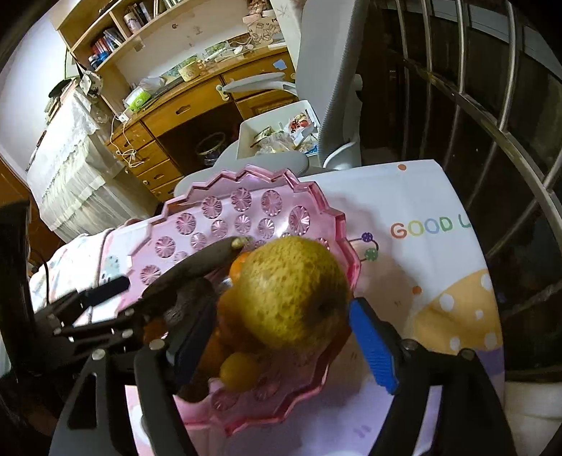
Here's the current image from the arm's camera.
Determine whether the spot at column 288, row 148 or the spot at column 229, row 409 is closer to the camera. The spot at column 229, row 409.
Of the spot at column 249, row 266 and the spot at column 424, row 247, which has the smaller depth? The spot at column 249, row 266.
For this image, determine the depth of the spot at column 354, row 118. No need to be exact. ~41 cm.
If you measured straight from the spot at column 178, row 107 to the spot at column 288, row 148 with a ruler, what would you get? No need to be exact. ~69 cm.
